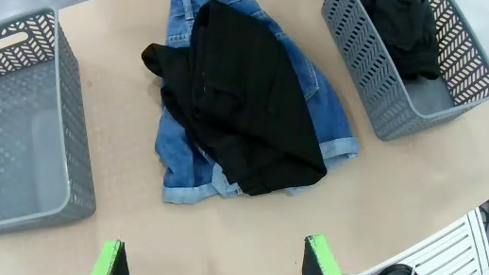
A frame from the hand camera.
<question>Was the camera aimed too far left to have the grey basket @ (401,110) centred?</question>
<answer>Yes</answer>
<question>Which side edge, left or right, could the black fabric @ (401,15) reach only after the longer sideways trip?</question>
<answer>Left</answer>
